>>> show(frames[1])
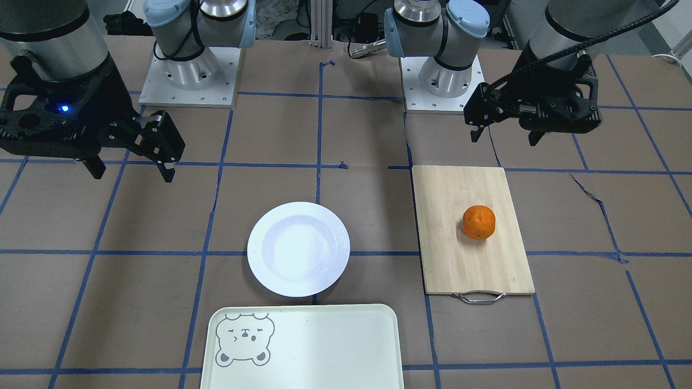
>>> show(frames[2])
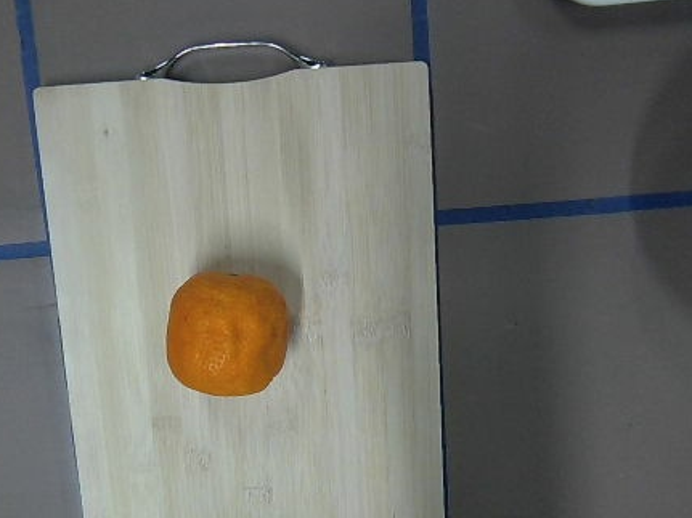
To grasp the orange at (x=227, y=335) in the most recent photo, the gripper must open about 71 mm.
